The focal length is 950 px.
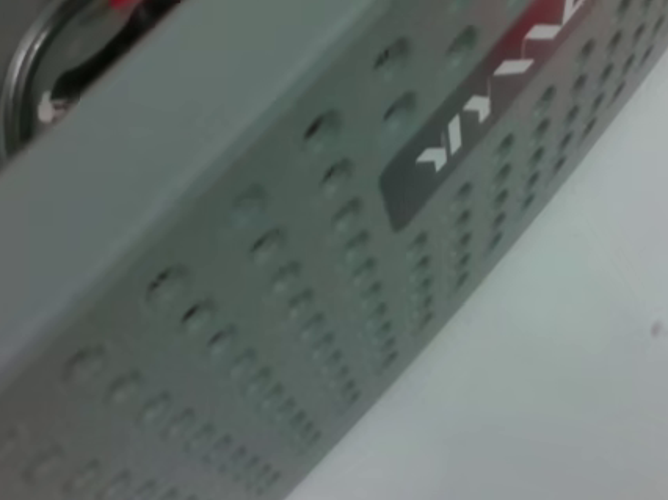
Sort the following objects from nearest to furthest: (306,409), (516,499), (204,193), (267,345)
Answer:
(204,193)
(267,345)
(306,409)
(516,499)

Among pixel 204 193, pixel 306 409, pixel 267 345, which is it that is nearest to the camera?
pixel 204 193

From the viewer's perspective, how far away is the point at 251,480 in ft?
0.535

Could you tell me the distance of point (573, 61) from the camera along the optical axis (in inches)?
5.77

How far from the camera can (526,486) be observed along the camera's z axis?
0.671ft

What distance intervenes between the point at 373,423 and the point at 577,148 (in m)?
0.075

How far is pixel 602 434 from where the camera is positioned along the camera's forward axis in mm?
207

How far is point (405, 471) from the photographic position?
0.208 metres

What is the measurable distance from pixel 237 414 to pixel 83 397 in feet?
0.141

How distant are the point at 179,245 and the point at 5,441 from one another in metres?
0.022

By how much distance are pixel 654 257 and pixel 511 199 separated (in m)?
0.064

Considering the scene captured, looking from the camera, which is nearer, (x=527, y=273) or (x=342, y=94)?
(x=342, y=94)

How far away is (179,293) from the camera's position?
0.090 meters

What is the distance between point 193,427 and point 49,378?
0.041 meters

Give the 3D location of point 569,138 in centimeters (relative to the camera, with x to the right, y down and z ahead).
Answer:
(4.5, -2.1, 18.1)

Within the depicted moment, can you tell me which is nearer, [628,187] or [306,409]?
[306,409]

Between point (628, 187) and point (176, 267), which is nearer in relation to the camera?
point (176, 267)

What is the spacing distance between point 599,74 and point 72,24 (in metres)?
0.119

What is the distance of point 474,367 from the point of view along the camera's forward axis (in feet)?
0.705

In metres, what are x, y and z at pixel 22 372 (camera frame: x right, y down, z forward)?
(-0.024, 0.010, 0.076)

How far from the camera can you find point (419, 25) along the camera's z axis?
92 mm

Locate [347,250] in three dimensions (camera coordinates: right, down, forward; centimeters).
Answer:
(0.2, 0.0, 12.0)

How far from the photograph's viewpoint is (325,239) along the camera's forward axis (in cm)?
11.1
